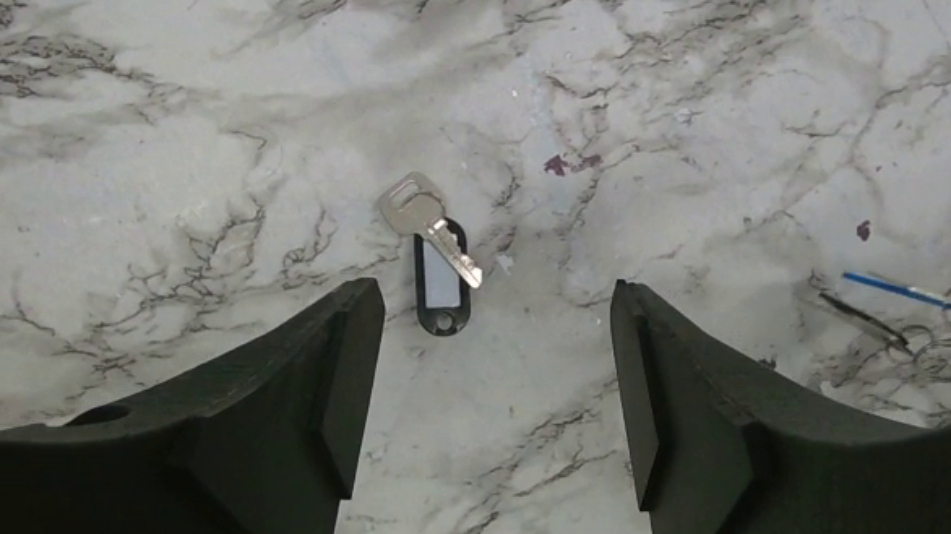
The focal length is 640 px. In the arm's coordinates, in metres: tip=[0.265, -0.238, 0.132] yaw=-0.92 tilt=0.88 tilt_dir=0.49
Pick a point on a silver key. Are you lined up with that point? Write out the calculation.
Silver key: pixel (413, 208)
Going straight down, the gripper lands at: (456, 259)
Gap right in the image ≈ -0.017 m
Gap up in the image ≈ 0.021 m
Image right, in the arm's axes = (cos(yaw), sin(yaw)) = (cos(-0.92), sin(-0.92)) = (0.606, -0.796)
Image up, in the arm's axes = (-sin(yaw), cos(yaw)) = (0.796, 0.606)
Move = gap right · image right + gap up · image up = -0.017 · (0.606, -0.796) + 0.021 · (0.796, 0.606) = (0.006, 0.026) m
Target = tip + move = (0.265, -0.238) + (0.006, 0.026) = (0.271, -0.212) m
Distance to move = √(0.006² + 0.026²) = 0.027 m
Lined up (within 0.02 m)? 0.027 ≥ 0.02, so no
